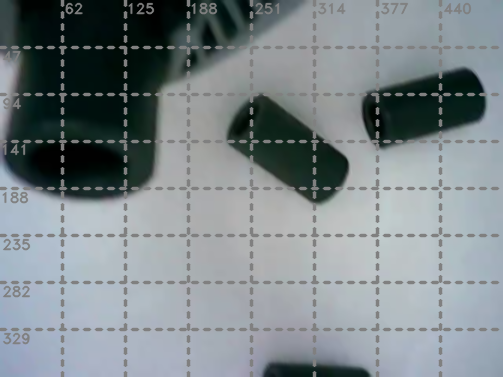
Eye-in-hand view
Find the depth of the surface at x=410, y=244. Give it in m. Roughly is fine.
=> 0.22 meters.
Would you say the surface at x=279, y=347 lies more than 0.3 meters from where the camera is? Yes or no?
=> No.
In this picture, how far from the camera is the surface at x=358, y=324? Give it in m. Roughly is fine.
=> 0.21 meters.
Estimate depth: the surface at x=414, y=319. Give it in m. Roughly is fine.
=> 0.21 meters.
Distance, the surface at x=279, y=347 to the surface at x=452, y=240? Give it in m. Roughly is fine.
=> 0.12 meters.
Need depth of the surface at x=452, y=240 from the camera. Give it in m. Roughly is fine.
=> 0.22 meters.
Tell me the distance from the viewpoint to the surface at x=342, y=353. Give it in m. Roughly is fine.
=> 0.21 meters.
